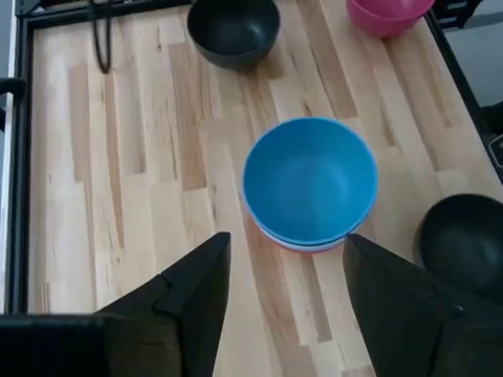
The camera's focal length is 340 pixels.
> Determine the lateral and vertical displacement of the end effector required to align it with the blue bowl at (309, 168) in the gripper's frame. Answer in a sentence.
Shift 50 mm right and 66 mm down.
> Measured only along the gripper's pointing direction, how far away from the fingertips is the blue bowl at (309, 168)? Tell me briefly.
328 mm from the fingertips.
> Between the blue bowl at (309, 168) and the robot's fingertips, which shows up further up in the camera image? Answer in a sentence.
The blue bowl at (309, 168) is further up in the camera image.
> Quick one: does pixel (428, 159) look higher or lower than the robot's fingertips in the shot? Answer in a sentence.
In the shot, pixel (428, 159) appears higher than the robot's fingertips.
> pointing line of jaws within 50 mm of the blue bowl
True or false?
false
